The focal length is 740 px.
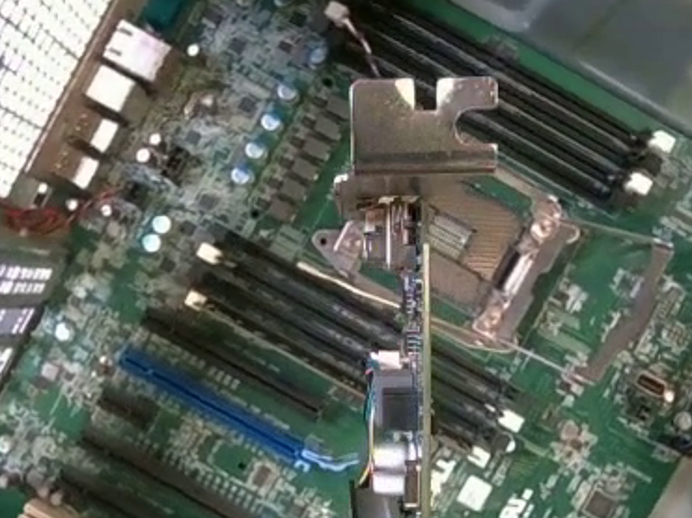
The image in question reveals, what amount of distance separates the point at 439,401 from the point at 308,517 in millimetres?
79

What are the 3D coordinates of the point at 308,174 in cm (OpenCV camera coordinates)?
(-1.6, -3.6, 32.4)

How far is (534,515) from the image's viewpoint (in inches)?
12.60

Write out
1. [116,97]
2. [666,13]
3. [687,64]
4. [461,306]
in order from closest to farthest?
[666,13] < [687,64] < [116,97] < [461,306]

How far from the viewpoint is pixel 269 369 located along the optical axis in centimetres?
32.4

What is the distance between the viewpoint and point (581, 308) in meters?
0.33

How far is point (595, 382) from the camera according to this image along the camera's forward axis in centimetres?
32.3

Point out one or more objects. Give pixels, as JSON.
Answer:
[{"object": "gpu", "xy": [409, 368]}]

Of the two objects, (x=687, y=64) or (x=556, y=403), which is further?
(x=556, y=403)

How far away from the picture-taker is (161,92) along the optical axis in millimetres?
327

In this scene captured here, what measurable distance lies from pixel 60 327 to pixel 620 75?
10.47 inches

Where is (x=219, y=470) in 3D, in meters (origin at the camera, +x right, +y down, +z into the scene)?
(-0.057, 0.095, 0.322)

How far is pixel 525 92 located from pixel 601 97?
1.34 inches

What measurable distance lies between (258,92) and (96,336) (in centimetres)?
13.1

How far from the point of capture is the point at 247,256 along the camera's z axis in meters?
0.32

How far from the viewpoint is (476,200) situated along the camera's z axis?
0.33 meters

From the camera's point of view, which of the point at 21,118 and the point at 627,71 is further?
the point at 627,71

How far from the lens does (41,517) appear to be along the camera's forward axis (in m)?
0.31
